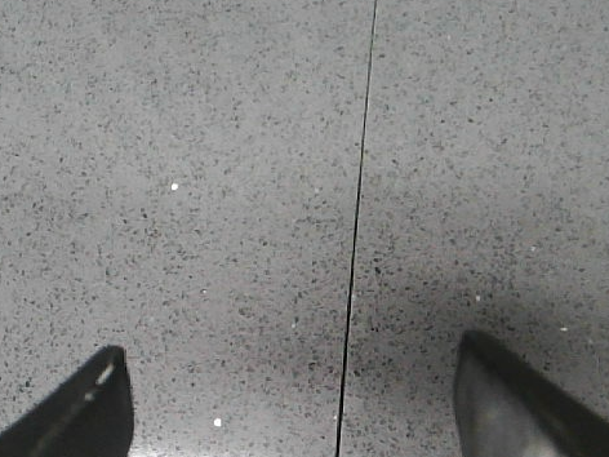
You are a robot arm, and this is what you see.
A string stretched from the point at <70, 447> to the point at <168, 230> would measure 10.8 inches.
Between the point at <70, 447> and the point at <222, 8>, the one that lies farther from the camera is the point at <222, 8>.
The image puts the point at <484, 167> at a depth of 14.1 inches.
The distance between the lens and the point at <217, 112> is 14.6 inches.
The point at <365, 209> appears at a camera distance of 14.0 inches.
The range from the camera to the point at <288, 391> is 13.1 inches.
